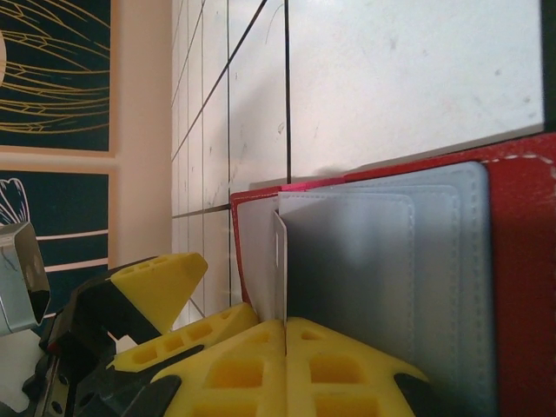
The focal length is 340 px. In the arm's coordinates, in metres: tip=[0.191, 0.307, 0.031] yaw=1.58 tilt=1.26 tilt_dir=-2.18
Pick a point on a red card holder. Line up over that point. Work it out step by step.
Red card holder: at (519, 165)
Where the gripper would land: (340, 332)
Gap right in the picture ≈ 0.054 m
Gap up in the picture ≈ 0.036 m
Picture right, in the arm's axes = (cos(yaw), sin(yaw)) = (cos(1.58), sin(1.58)) = (-0.009, 1.000)
Picture up, in the arm's axes = (-sin(yaw), cos(yaw)) = (-1.000, -0.009)
Move = gap right · picture right + gap up · picture up = 0.054 · (-0.009, 1.000) + 0.036 · (-1.000, -0.009) = (-0.036, 0.054) m
Goal = tip + move = (0.191, 0.307) + (-0.036, 0.054) = (0.155, 0.361) m
Distance to move = √((-0.036)² + 0.054²) = 0.065 m
Lined up before the move (within 0.02 m)? 0.065 ≥ 0.02, so no
